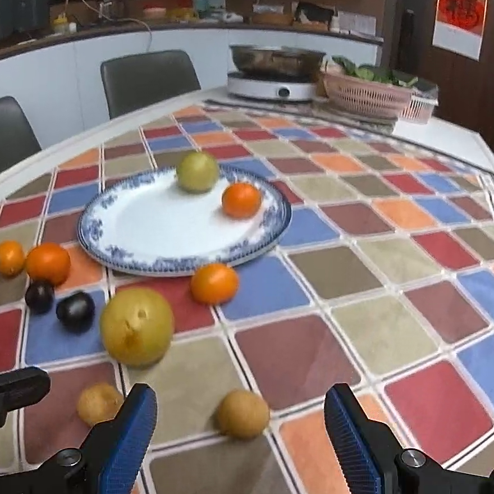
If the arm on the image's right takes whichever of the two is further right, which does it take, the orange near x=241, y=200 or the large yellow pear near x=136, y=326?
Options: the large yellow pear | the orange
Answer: the orange
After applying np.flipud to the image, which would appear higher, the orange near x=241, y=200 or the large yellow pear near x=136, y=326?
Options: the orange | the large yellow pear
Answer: the large yellow pear
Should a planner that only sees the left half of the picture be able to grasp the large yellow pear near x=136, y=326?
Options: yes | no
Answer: yes
